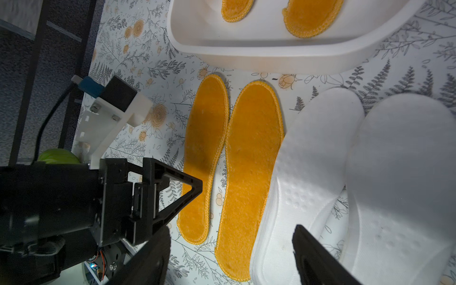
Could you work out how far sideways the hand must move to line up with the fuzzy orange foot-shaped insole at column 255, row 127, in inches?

right: 1.3 inches

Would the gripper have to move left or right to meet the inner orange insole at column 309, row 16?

right

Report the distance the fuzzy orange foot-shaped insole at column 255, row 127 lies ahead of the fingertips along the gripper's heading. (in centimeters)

about 13.4 centimeters

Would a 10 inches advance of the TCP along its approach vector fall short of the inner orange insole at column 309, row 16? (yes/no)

no

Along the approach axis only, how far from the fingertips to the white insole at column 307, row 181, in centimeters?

about 7.7 centimeters

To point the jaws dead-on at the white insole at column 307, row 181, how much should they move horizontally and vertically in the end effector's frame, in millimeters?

right: 84 millimeters and down: 24 millimeters

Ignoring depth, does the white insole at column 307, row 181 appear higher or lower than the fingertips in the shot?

higher

